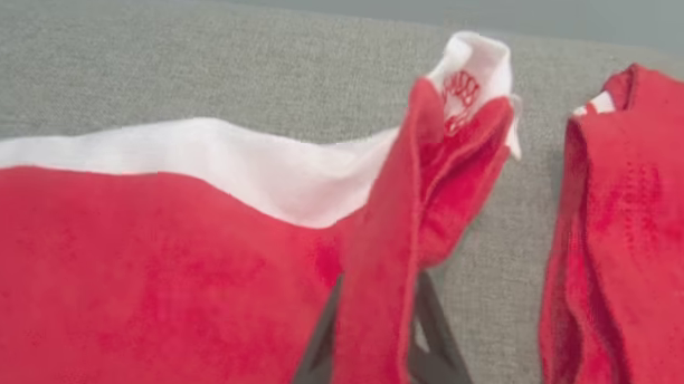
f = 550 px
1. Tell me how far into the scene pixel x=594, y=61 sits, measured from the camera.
around 23.8 centimeters
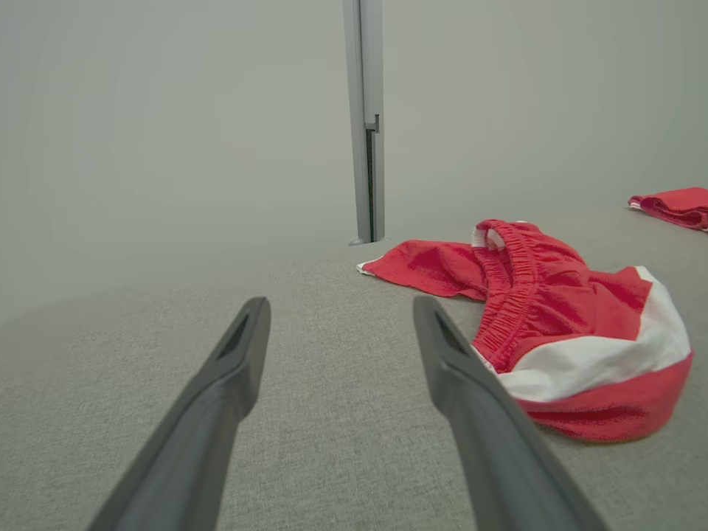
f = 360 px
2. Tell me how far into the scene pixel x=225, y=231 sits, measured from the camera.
around 77.9 centimeters
